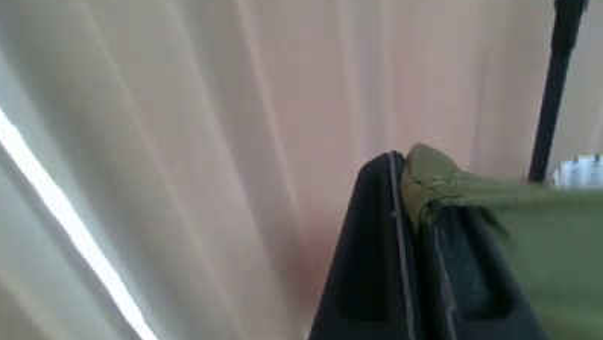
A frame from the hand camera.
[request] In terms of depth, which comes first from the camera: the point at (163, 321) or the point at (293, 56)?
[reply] The point at (293, 56)
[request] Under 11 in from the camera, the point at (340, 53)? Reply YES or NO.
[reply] NO
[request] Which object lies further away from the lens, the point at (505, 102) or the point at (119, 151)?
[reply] The point at (505, 102)
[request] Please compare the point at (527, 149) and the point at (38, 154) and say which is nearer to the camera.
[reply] The point at (38, 154)
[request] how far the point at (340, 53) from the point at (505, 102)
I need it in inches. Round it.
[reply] 14 in
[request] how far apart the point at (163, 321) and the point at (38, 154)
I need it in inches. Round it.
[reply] 14 in
